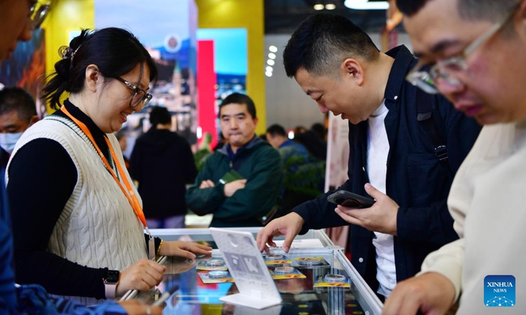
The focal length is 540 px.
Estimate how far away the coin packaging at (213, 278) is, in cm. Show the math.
Edges: (199, 277), (231, 277)
Real size: about 10.6 cm
Size in pixels = 231 - 199 = 32 px
Distance from the camera = focal length * real size / size in pixels = 540 * 10.6 / 32 = 178.9 cm
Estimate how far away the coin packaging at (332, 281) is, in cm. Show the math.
Edges: (315, 280), (350, 280)
Real size: about 10.9 cm
Size in pixels = 350 - 315 = 35 px
Distance from the camera = focal length * real size / size in pixels = 540 * 10.9 / 35 = 168.2 cm
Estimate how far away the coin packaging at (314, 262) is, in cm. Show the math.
Edges: (296, 263), (327, 261)
Real size: about 10.7 cm
Size in pixels = sqrt((327 - 296)^2 + (263 - 261)^2) = 31 px
Distance from the camera = focal length * real size / size in pixels = 540 * 10.7 / 31 = 186.4 cm
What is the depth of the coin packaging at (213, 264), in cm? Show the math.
Edges: (195, 267), (227, 267)
Real size: about 11.1 cm
Size in pixels = 227 - 195 = 32 px
Distance from the camera = focal length * real size / size in pixels = 540 * 11.1 / 32 = 187.3 cm
